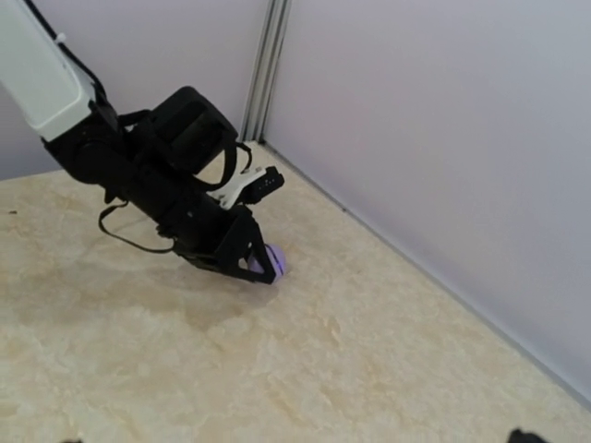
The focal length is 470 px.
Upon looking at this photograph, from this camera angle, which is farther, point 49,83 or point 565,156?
point 565,156

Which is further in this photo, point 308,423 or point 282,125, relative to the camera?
point 282,125

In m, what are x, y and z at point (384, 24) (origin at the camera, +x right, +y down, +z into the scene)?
(0.146, -0.308, 0.695)

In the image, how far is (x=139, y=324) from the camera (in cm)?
49.0

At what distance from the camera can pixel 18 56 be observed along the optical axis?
0.319m

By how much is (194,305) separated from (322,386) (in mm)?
172

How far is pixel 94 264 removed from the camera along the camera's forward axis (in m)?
0.547

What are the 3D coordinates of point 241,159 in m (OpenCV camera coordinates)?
(-0.091, -0.116, 0.862)

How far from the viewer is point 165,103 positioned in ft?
1.390

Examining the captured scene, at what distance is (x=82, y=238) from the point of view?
58.0 cm

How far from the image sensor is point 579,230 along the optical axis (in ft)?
1.772

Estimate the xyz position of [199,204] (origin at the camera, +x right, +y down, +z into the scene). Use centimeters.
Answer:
(-9.1, -1.8, 46.7)

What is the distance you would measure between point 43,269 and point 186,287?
17.2 centimetres

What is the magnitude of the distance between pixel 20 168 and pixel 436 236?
2.198ft

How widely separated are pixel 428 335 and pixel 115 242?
1.382 feet

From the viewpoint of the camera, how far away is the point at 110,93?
2.414 ft

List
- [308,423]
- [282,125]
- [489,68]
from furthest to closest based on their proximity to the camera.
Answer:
1. [282,125]
2. [489,68]
3. [308,423]

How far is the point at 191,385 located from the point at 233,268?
12.7 cm

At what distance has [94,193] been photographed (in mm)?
667

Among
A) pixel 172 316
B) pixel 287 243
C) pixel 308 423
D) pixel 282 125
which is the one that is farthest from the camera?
pixel 282 125

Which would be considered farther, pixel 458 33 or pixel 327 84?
pixel 327 84

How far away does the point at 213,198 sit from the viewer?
0.498 m

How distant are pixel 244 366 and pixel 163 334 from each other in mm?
93
